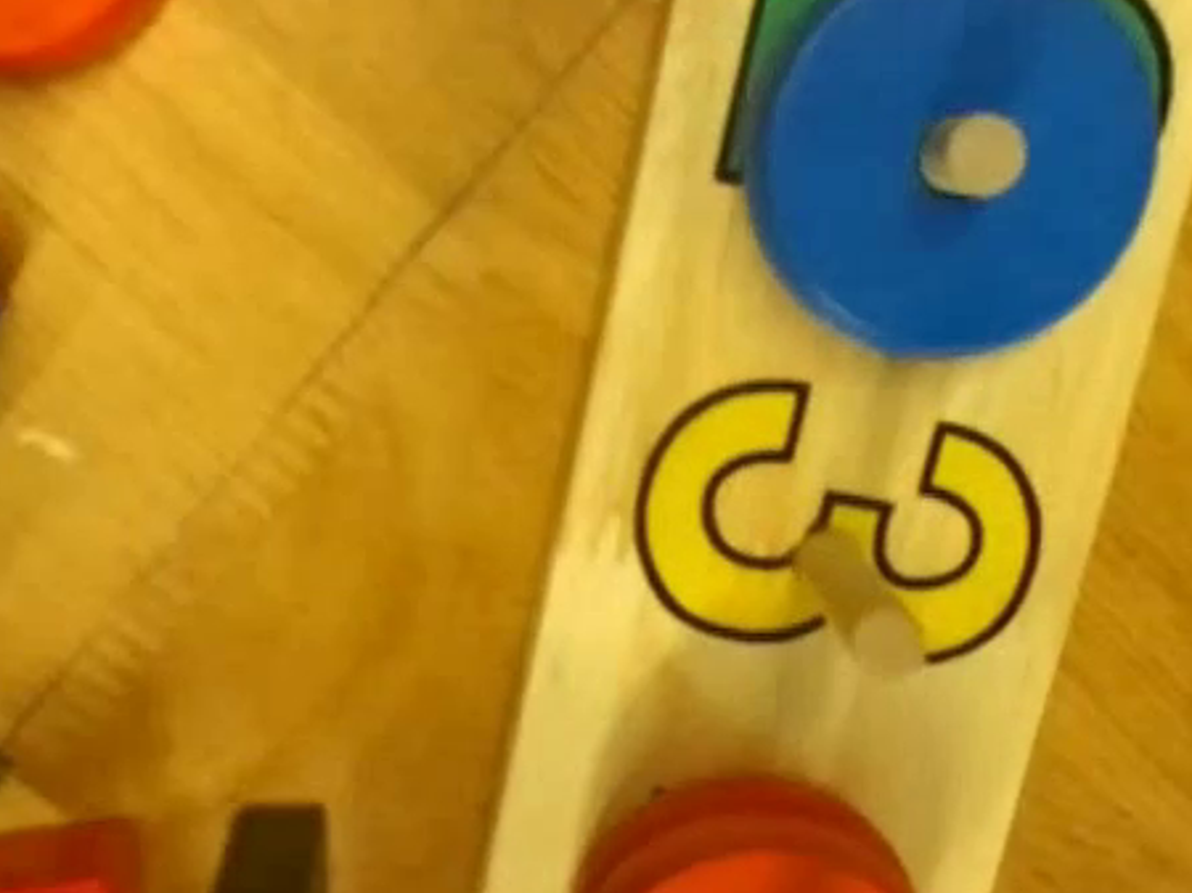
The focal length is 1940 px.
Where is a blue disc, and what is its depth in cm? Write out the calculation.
Location: (968, 33)
Edge pixels: (785, 64), (1131, 237)
Size in the image = sqrt((1131 - 785)**2 + (237 - 64)**2) = 387 px
True size ~ 3.6 cm
Distance from the camera = focal length * true size / size in the image = 1940 * 3.6 / 387 = 18.0 cm
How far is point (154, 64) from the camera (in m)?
0.20
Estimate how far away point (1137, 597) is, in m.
0.21
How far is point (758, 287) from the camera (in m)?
0.19
